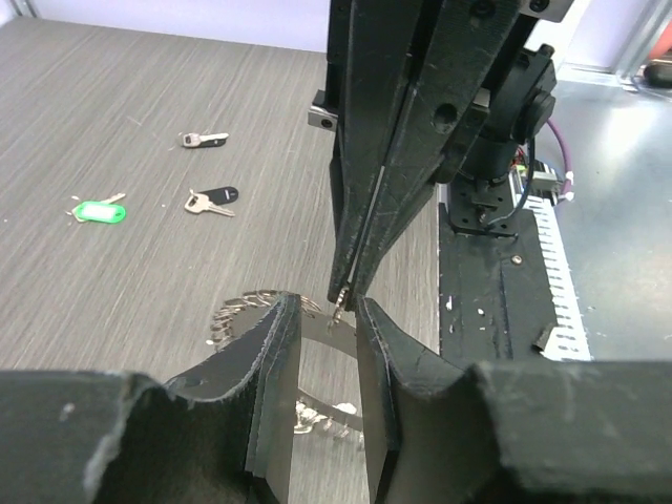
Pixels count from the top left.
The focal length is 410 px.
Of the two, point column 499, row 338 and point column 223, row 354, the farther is point column 499, row 338.
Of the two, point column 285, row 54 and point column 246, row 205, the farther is point column 285, row 54.
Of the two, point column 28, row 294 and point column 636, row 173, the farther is point column 636, row 173.
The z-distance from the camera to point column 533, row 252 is 0.411 m.
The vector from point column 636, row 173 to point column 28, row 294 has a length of 0.662 m.
